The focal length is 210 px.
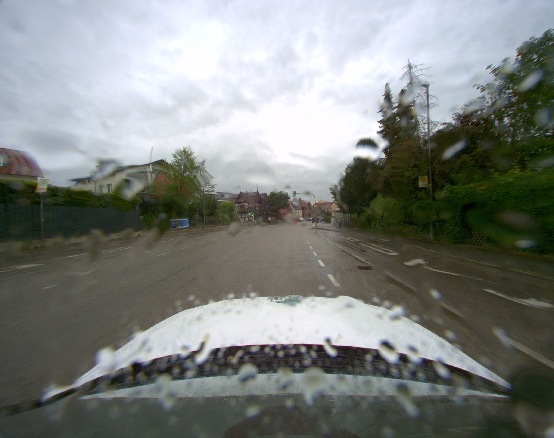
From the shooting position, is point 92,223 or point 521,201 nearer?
point 521,201

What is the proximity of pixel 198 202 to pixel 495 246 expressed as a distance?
2480 cm

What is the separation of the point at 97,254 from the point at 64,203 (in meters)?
5.21

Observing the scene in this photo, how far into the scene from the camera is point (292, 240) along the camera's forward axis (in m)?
15.3

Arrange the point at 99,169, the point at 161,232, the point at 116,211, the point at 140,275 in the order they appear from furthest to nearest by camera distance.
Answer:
the point at 99,169 > the point at 161,232 > the point at 116,211 > the point at 140,275

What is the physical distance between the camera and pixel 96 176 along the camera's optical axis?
2947 centimetres

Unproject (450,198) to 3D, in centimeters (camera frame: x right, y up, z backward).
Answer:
(780, 89, -956)

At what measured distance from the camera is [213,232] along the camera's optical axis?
896 inches

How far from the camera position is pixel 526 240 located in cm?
669

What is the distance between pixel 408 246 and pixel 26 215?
703 inches

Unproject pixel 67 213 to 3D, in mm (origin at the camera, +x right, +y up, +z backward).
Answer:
(-11511, 205, -11187)

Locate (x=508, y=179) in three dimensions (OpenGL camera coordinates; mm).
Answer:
(7806, 1302, -7105)

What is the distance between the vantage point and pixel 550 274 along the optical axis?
4728 mm

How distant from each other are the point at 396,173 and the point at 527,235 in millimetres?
6072

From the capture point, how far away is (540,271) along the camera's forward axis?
196 inches

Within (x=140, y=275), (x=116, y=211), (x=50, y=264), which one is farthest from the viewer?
(x=116, y=211)

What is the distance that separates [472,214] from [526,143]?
11.4 ft

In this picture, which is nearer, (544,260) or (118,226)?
(544,260)

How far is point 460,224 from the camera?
9.22m

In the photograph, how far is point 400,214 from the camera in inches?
567

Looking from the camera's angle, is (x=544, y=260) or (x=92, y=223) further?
(x=92, y=223)

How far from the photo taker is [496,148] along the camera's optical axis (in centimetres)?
919

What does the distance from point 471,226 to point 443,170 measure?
2871 mm
